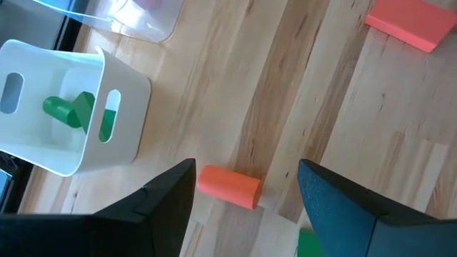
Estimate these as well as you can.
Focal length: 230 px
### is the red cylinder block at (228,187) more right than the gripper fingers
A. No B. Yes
A.

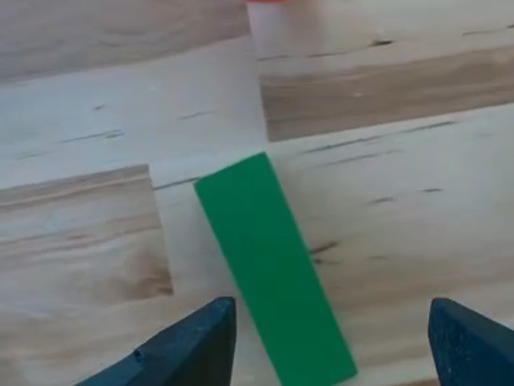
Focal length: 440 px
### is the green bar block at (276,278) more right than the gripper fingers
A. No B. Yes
A.

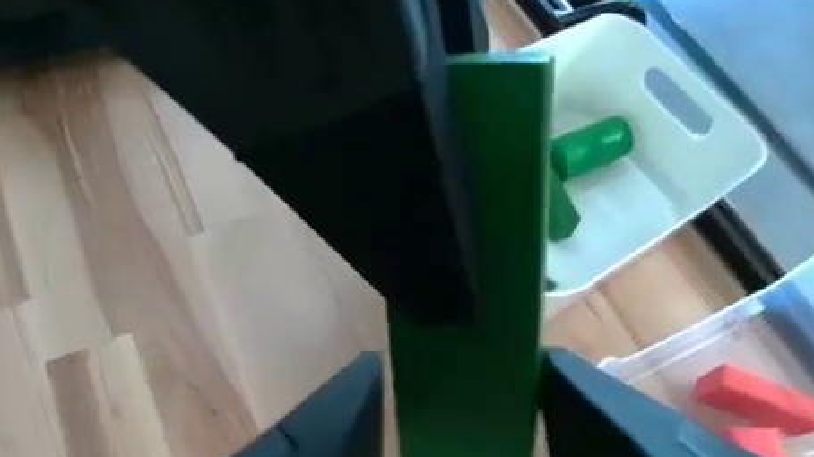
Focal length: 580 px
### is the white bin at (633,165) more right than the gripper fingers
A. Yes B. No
A.

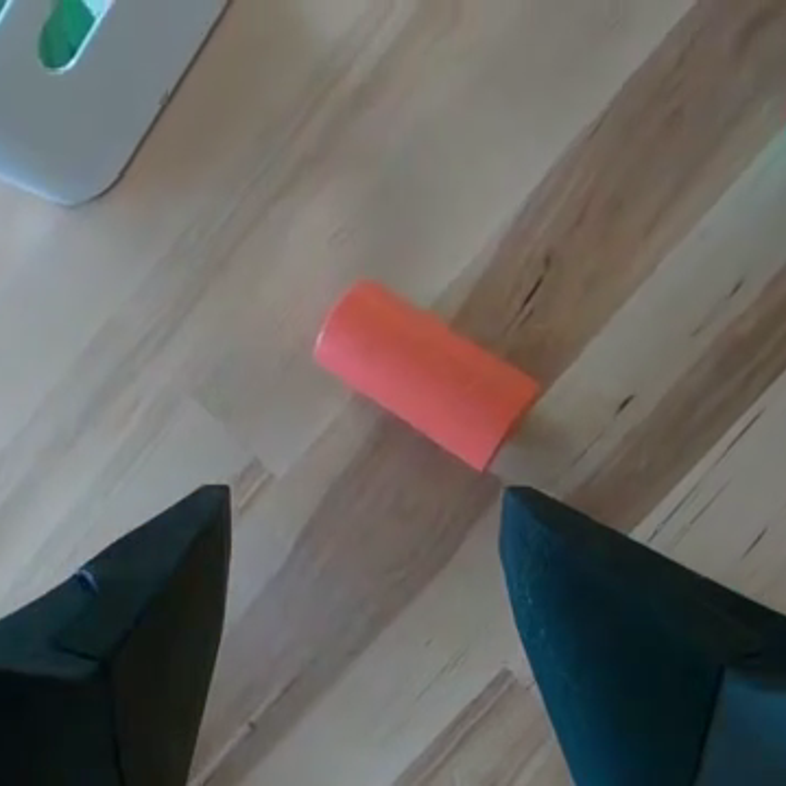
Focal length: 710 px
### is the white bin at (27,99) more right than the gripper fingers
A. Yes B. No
B.

